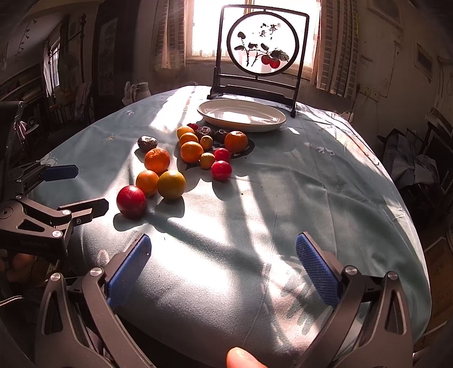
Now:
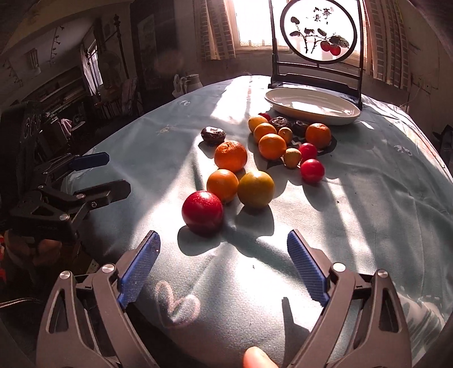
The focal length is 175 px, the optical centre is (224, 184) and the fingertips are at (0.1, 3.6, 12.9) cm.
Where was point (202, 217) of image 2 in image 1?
[129, 205]
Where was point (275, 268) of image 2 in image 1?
[180, 240]
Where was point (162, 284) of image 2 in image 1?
[102, 252]
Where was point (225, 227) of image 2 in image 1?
[147, 213]
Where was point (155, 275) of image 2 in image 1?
[98, 247]
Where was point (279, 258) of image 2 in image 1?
[183, 232]
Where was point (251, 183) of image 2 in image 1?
[165, 179]
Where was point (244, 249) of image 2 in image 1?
[160, 227]
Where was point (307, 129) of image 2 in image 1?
[225, 136]
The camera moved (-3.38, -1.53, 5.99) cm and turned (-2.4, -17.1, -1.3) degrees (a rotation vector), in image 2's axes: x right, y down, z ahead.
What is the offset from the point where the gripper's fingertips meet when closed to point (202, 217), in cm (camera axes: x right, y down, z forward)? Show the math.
Match in image 1: (129, 205)
Lens distortion: large, but it mostly cancels out here
With the camera's turn undone = (129, 205) rotated by (2.4, 17.1, 1.3) degrees = (189, 194)
Disparity in y = 194 - 217 = -23 px
Pixels from centre = 194 - 184 = 10 px
Depth = (focal length * move down - pixels from centre * move ahead) / disparity = (175 * (-1.53) - 10 * 5.99) / (-23) = (-267.75 - 59.9) / (-23) = -327.65 / (-23) = 14.2 cm
Right of the camera = (x - centre x) * depth / focal length = (202 - 224) * 14.2 / 175 = -1.8 cm
Down from the camera = (y - centre y) * depth / focal length = (217 - 184) * 14.2 / 175 = 2.7 cm
Offset = (right, down, depth) - fingertips = (-1.8, 2.7, 14.2) - (0.1, 3.6, 12.9) = (-1.9, -0.9, 1.3) cm
Would closing now pinch that exact spot? no
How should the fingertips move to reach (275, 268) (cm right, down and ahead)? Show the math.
Match in image 1: (180, 240)
Lens distortion: too large to triangulate
Estimated depth ≈ 11.9 cm
Right of the camera ≈ 3.9 cm
Down from the camera ≈ 6.4 cm
Offset = (right, down, depth) - fingertips = (3.9, 6.4, 11.9) - (0.1, 3.6, 12.9) = (3.8, 2.8, -1.0) cm
Would closing now pinch that exact spot? no
